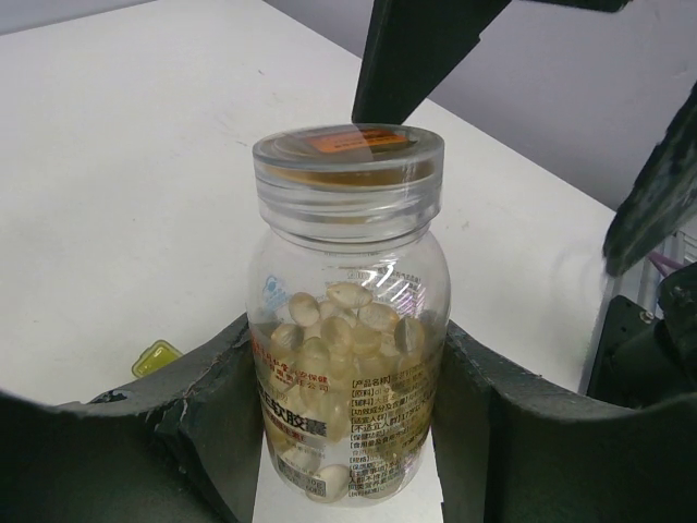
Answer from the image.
From the lens, the spot at pixel column 106, row 245 is about 348 mm away.
Between the spot at pixel column 515, row 216 and the spot at pixel column 48, row 250, the nearer to the camera turns out to be the spot at pixel column 48, row 250.
The camera's distance to the spot at pixel column 136, row 123 comes out to 441 mm.
The range offset of the spot at pixel column 352, row 146 beyond the spot at pixel column 680, row 464 is 48 mm.
A straight line from the spot at pixel column 48, row 250 to the spot at pixel column 352, row 146 would be 343 mm long.
